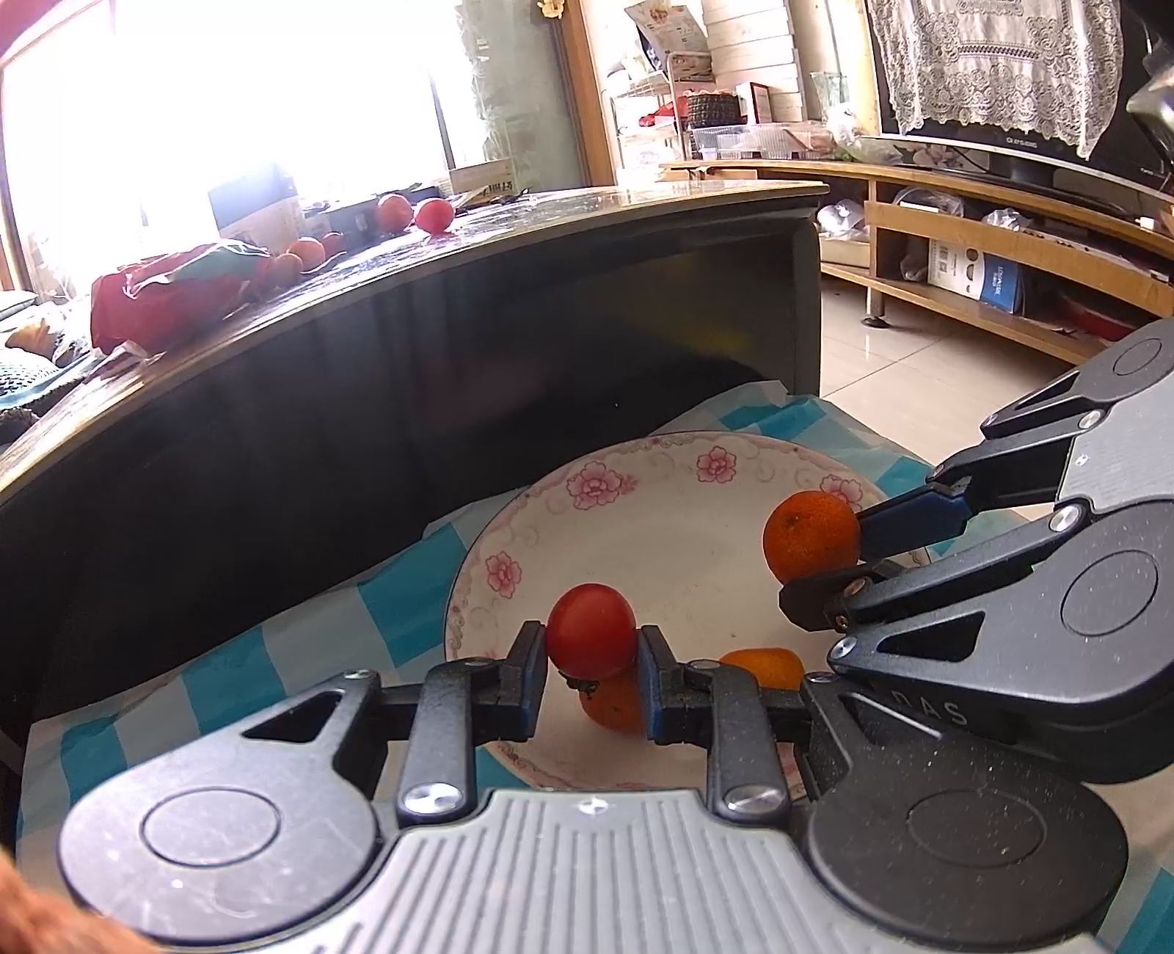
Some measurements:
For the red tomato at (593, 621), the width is 2.3 cm.
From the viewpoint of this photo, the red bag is 19.0 cm away.
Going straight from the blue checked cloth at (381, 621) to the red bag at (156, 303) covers 19.6 cm.
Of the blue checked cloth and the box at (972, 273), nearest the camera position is the blue checked cloth.
